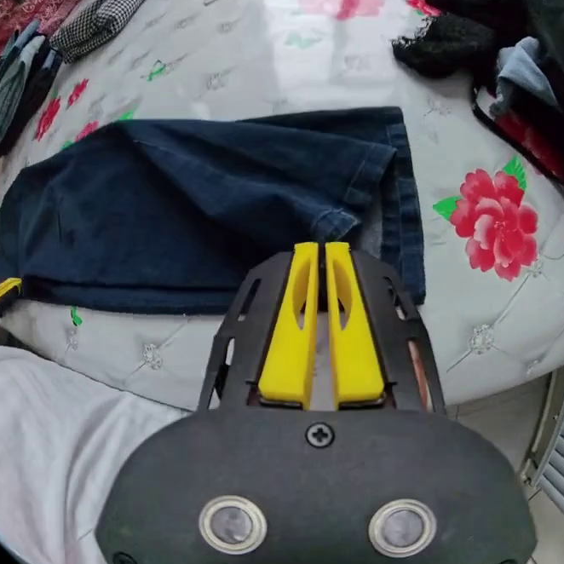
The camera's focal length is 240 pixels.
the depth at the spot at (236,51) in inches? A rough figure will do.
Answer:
roughly 11 inches
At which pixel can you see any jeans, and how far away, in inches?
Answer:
(182,216), 11 inches
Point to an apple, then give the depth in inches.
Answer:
This image doesn't seem to have an apple in it.
